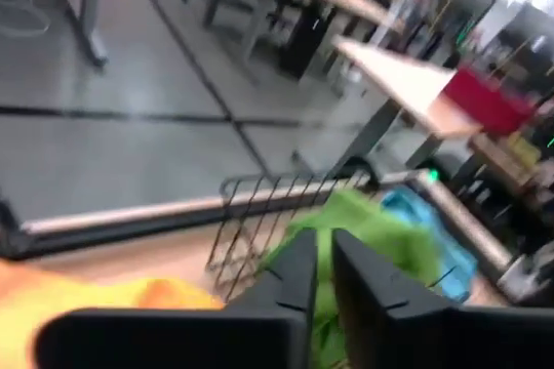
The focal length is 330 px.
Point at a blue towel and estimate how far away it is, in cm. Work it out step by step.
Location: (402, 203)
Endpoints: (398, 188), (469, 290)
Apparent size = √((469 − 398)² + (290 − 188)²) = 124 px
Real size ≈ 23.8 cm
Distance = focal length × real size / apparent size = 330 × 23.8 / 124 = 63.3 cm
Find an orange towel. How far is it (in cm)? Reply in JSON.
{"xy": [20, 295], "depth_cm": 28.7}
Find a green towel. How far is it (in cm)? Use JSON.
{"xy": [400, 241], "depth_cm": 30.2}
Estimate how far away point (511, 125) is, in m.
1.878
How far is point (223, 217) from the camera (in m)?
0.457
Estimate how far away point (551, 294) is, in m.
0.646
